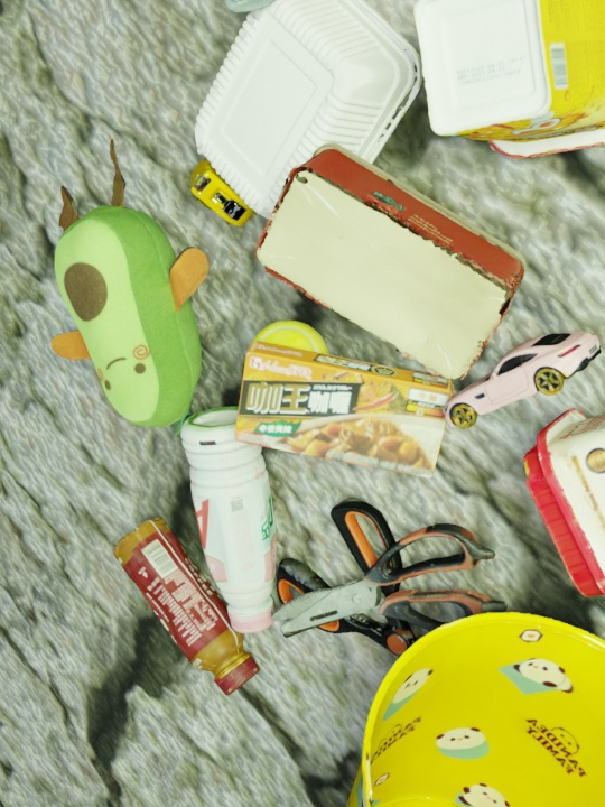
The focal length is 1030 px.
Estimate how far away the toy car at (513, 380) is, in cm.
69.6
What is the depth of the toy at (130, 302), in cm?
87.7
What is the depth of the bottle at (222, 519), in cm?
88.9
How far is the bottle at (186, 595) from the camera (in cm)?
96.2
